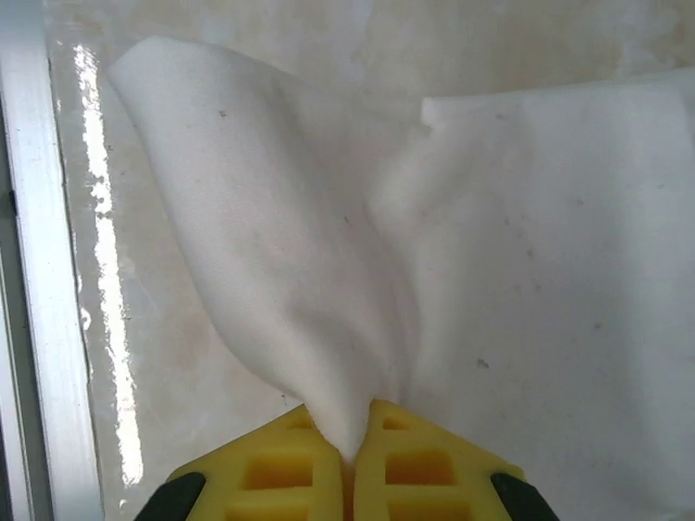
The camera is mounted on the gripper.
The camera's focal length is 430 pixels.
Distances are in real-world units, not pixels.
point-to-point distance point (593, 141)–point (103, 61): 8.0 inches
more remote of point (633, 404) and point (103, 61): point (633, 404)
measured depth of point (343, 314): 3.4 inches
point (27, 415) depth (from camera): 6.4 inches
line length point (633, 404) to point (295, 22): 8.5 inches
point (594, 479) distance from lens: 7.2 inches
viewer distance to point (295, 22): 6.7 inches
